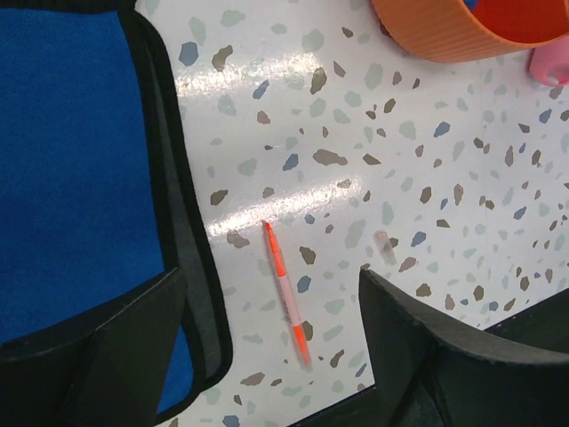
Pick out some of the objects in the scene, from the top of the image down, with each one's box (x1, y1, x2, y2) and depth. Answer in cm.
orange plastic bowl: [372, 0, 569, 63]; 21.6 cm
blue cloth mat: [0, 9, 194, 412]; 22.1 cm
pink plastic cup: [529, 36, 569, 87]; 30.8 cm
orange marker: [264, 222, 311, 367]; 28.0 cm

